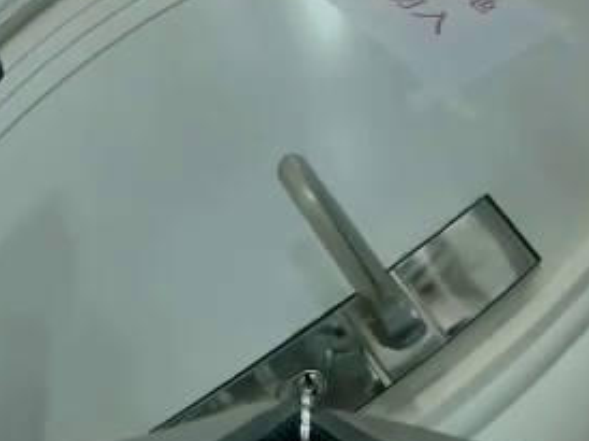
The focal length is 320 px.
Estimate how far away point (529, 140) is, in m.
0.263
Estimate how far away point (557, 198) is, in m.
0.247
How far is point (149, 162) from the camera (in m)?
0.288
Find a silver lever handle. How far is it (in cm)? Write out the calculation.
Location: (394, 319)
Endpoints: (292, 155), (410, 344)
Size in the image = √((410 − 292)² + (344 − 155)²) = 223 px
Actual size ≈ 12.9 cm
Distance = focal length × actual size ÷ size in the image = 320 × 12.9 ÷ 223 = 18.5 cm
